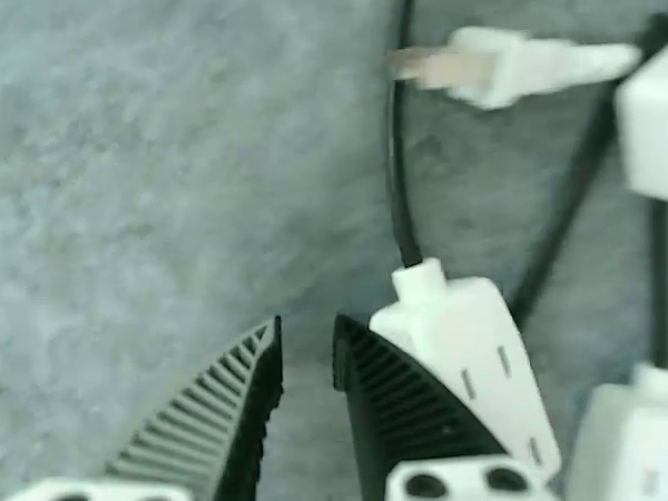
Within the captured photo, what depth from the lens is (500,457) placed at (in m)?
0.081

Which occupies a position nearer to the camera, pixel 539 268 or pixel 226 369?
pixel 226 369

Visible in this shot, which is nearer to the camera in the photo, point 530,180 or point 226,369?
point 226,369

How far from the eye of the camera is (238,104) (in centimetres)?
11.9

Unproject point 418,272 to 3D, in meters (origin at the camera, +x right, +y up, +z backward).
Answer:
(0.020, -0.005, -0.118)

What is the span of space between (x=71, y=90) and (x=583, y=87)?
0.407ft

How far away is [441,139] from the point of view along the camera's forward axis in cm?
12.6

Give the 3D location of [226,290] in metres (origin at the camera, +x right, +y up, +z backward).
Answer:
(-0.027, -0.010, -0.126)

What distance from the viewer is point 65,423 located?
4.99 inches

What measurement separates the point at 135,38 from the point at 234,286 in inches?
2.44

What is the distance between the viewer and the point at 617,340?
0.139 metres

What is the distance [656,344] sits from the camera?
13.9 centimetres

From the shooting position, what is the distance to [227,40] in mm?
117

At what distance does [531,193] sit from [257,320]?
7.8 centimetres

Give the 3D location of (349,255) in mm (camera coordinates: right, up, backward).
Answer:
(4, -1, -128)

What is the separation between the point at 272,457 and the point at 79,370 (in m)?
0.054

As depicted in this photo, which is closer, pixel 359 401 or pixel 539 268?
pixel 359 401

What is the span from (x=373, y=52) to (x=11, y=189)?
0.298 ft

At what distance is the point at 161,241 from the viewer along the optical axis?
0.122 metres

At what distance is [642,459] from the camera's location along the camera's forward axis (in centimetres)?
12.2

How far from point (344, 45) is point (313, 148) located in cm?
2.5
